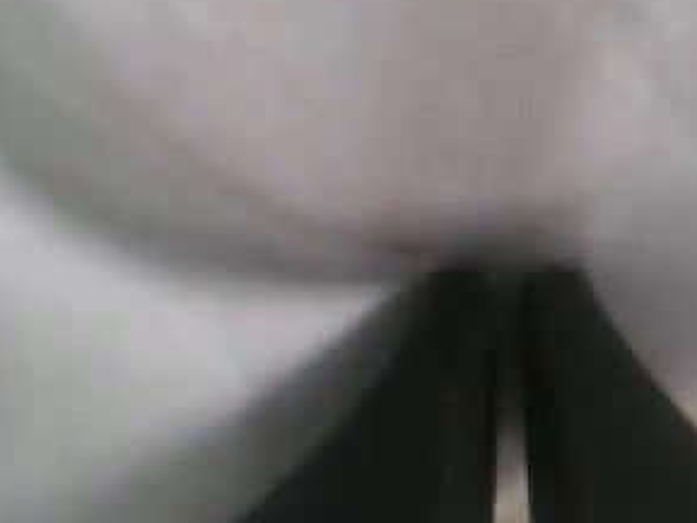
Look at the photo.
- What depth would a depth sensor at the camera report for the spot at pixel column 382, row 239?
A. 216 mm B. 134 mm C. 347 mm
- B
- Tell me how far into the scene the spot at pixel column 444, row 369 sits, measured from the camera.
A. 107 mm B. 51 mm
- A
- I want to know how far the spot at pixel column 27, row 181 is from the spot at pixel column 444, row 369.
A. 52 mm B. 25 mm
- A
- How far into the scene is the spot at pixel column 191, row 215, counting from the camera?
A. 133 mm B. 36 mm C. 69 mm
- A
